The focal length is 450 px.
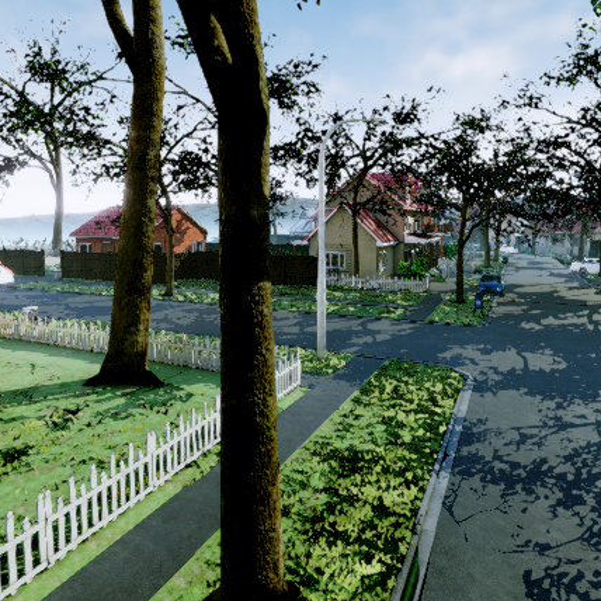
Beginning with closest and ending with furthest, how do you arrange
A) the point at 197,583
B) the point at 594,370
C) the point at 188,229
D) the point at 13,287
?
the point at 197,583 < the point at 594,370 < the point at 13,287 < the point at 188,229

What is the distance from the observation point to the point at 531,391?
13.4 m

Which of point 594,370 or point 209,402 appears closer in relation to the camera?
point 209,402

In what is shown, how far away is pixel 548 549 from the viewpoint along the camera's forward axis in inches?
280

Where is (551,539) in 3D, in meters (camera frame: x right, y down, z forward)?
(3.92, 3.68, 7.31)

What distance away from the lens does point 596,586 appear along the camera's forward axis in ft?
21.1

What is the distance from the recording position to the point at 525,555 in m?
7.01

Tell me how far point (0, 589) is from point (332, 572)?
14.0 feet

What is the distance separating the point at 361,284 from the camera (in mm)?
32600

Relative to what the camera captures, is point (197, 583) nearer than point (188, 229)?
Yes

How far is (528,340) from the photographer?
753 inches

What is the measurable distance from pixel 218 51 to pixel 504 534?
319 inches

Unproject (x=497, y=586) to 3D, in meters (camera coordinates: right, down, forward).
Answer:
(2.69, 3.84, 6.46)

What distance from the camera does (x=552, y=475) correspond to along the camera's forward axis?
357 inches

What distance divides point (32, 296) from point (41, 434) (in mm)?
25176

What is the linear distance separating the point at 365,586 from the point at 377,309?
20201mm

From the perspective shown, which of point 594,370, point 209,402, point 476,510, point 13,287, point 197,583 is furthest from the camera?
point 13,287

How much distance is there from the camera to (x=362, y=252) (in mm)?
36208

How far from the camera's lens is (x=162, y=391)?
1329 centimetres

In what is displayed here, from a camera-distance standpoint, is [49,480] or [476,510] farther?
[49,480]

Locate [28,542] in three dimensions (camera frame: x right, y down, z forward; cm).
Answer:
(-361, 318, 641)

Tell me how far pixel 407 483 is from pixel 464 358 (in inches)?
351

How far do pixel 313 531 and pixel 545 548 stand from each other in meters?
3.52
